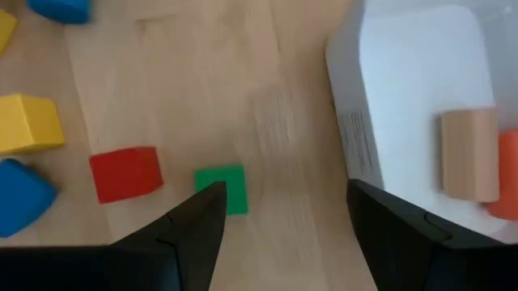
Q1. What is the length of the tan block at its widest or tallest, whichever is longer in millimetres? Number only.
A1. 59

Q2. How far back from the lens is the red cube in millimetres? Number only.
A2. 150

Q3. Distance of the white bin from the lens in millimetres? Number only.
A3. 193

Q4. Tell me the distance between the camera and the tan block. [millimetres] Number only.
A4. 169

